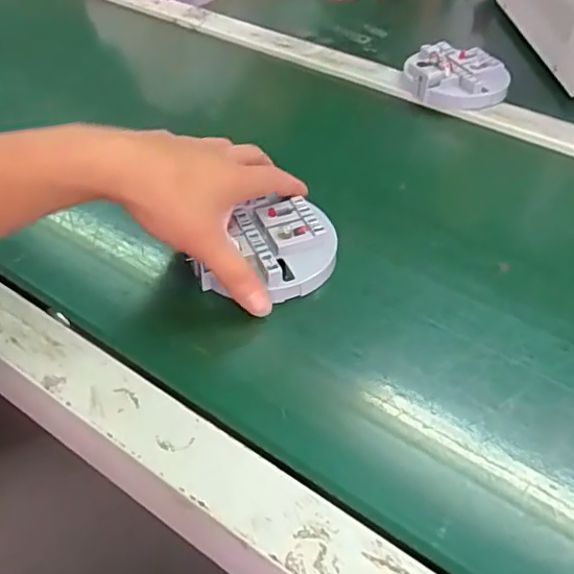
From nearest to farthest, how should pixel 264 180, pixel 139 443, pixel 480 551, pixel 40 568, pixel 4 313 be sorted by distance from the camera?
pixel 480 551 < pixel 139 443 < pixel 4 313 < pixel 264 180 < pixel 40 568

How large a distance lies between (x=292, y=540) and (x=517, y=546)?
108 mm

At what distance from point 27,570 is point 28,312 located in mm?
812

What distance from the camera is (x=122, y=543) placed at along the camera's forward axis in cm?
102.3

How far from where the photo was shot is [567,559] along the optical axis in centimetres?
28.2

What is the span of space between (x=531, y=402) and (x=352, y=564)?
0.151 m

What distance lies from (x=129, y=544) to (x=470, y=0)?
3.436ft

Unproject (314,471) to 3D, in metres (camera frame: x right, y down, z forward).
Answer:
(0.014, 0.096, 0.312)

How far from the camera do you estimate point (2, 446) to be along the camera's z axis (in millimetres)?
1158

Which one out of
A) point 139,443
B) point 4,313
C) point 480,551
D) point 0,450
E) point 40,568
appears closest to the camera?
point 480,551

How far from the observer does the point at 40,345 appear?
361 millimetres

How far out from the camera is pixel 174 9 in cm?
74.6

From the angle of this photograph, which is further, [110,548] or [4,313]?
[110,548]

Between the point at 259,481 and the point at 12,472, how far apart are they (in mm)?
951

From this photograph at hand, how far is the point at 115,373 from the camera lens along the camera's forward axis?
13.73 inches

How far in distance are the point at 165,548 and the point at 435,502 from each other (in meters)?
0.838

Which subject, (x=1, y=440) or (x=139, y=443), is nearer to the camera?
(x=139, y=443)

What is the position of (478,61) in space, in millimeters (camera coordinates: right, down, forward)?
(195, -230, 608)

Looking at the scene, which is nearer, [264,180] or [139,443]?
[139,443]

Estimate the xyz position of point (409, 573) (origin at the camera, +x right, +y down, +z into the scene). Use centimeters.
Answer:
(5.6, 13.0, 27.2)

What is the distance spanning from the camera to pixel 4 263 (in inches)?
16.57

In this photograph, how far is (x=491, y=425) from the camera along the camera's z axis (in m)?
0.341

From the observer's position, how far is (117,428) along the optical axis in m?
0.322
